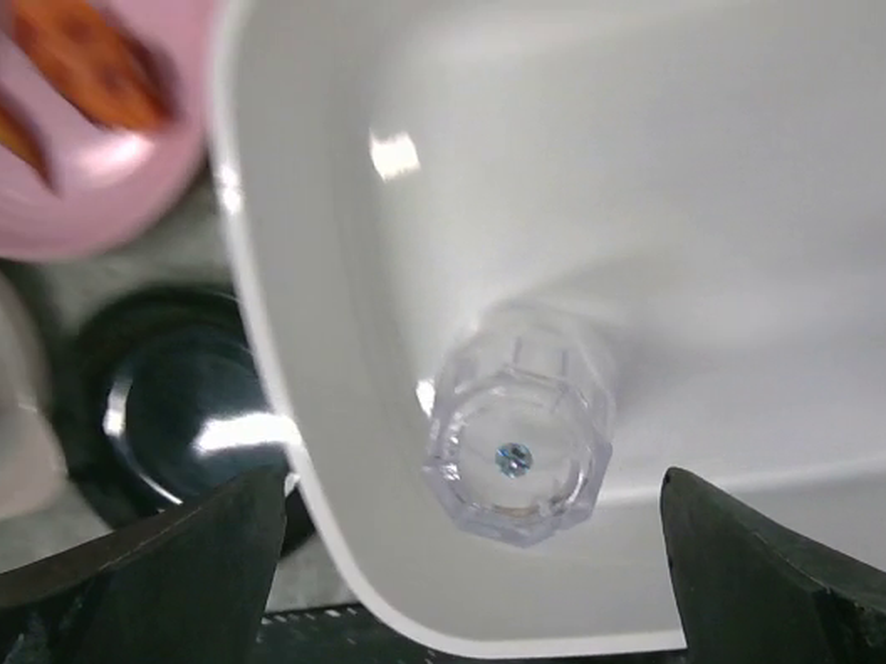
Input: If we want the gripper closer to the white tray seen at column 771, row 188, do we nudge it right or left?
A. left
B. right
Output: B.
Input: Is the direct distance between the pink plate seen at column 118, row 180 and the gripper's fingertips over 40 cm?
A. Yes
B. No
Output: B.
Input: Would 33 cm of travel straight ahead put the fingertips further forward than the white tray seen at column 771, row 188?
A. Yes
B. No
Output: A.
